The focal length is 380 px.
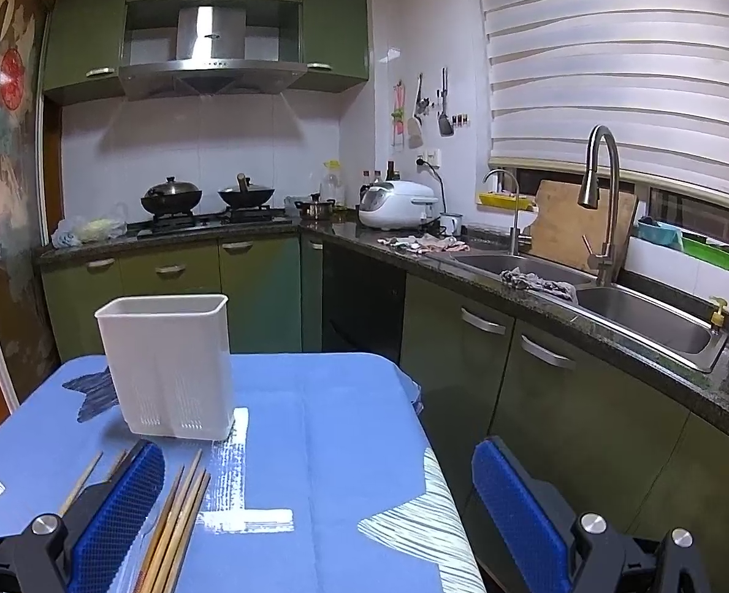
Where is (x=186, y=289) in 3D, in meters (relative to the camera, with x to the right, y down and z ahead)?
(-0.825, -0.047, 1.622)

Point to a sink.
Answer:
[643,316]

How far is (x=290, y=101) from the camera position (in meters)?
2.139

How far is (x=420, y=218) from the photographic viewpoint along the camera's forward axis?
1596mm

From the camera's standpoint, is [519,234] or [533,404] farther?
[519,234]

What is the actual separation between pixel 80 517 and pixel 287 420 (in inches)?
15.69

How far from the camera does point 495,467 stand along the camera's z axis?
3.67 inches

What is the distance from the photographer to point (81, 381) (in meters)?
0.475

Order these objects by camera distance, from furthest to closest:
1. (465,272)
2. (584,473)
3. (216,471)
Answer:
(465,272) > (584,473) > (216,471)

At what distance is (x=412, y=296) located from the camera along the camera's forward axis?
1.058m

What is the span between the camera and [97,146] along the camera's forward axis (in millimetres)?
1644

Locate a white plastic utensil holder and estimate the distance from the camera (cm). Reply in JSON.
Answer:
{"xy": [168, 365], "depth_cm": 34.8}

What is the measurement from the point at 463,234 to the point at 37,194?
2016mm

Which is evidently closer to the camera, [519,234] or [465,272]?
[465,272]

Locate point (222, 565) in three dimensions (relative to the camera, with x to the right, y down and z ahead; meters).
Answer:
(-0.109, 0.214, 0.229)

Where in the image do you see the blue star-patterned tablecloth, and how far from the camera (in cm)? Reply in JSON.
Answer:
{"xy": [318, 488], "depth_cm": 33.2}

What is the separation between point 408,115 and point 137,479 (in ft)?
6.724

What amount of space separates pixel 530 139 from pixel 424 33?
840mm

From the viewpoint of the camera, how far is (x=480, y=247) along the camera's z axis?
4.205ft

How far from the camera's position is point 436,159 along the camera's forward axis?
171.7 cm
